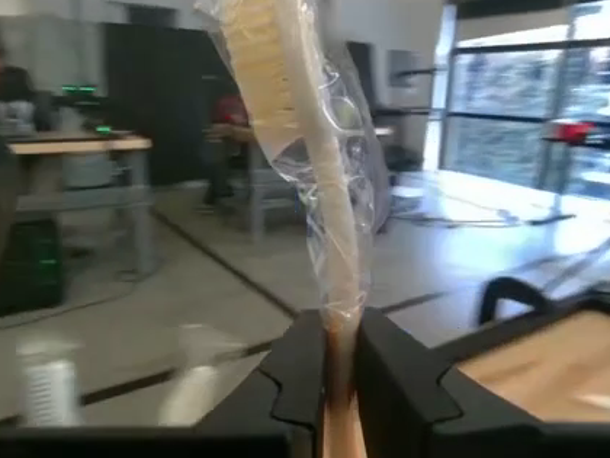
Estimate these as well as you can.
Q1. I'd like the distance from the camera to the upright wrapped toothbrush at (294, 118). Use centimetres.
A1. 8.0 cm.

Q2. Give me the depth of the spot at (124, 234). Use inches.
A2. 131.9 in.

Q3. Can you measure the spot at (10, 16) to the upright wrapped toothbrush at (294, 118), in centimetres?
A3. 443.0 cm.

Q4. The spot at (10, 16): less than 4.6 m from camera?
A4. Yes.

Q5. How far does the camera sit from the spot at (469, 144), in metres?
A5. 5.315 m.

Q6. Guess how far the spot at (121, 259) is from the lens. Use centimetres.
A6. 325.3 cm.

